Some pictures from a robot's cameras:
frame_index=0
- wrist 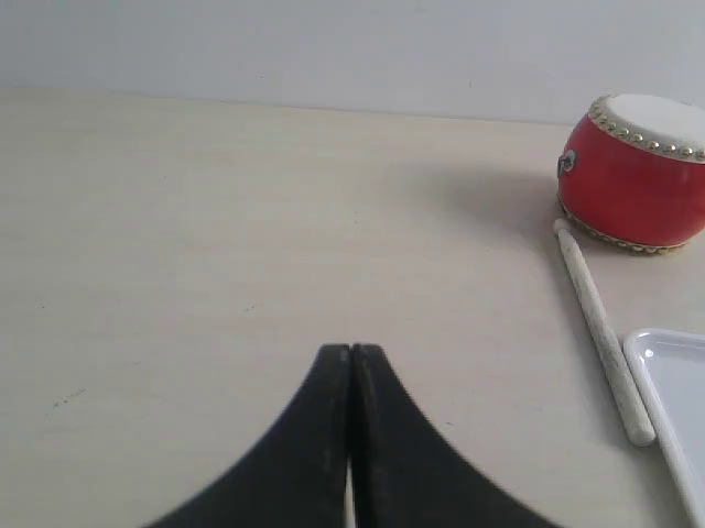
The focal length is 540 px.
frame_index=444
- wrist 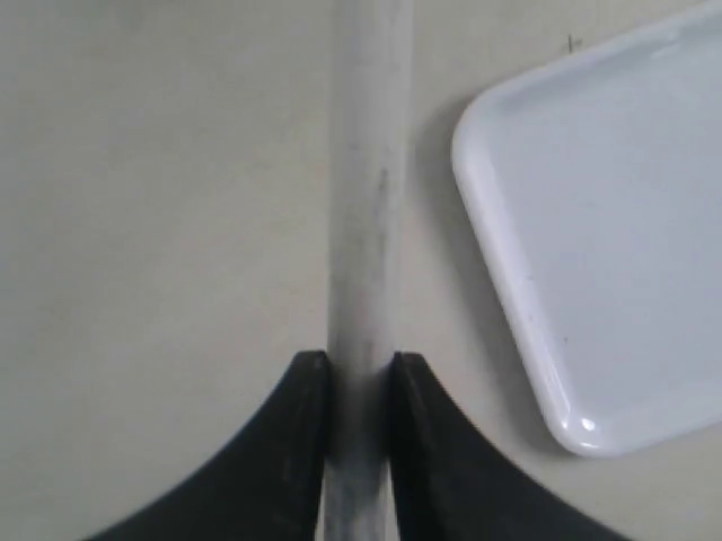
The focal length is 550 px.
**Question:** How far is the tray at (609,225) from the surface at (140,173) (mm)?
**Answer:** 214

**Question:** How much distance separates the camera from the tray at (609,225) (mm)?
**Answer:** 256

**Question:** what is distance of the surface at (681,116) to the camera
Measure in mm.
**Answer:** 245

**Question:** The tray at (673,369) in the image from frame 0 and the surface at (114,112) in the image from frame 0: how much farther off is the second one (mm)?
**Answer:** 236

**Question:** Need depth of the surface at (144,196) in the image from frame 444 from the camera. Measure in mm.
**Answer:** 253

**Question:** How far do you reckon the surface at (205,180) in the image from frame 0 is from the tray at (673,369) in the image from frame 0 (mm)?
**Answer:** 402

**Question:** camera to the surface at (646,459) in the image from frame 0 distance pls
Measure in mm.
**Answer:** 309

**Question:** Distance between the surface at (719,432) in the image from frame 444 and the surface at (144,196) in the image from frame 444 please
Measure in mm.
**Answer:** 305

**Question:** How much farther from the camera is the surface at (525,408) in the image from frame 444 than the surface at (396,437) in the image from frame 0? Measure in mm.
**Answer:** 200

